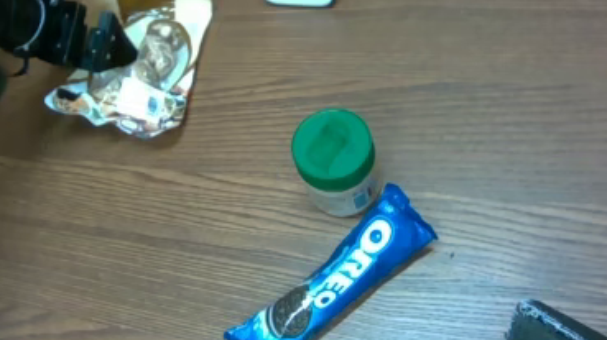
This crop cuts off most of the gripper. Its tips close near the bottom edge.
Lateral offset, tool tip to the blue cookie packet at 390,235?
Options: 4.5 in to the right | 4.5 in to the left
Answer: 4.5 in to the right
At what distance from the camera does the blue cookie packet at 390,235 appear?
Options: 32.9 in | 64.9 in | 16.7 in | 127.9 in
Answer: 16.7 in
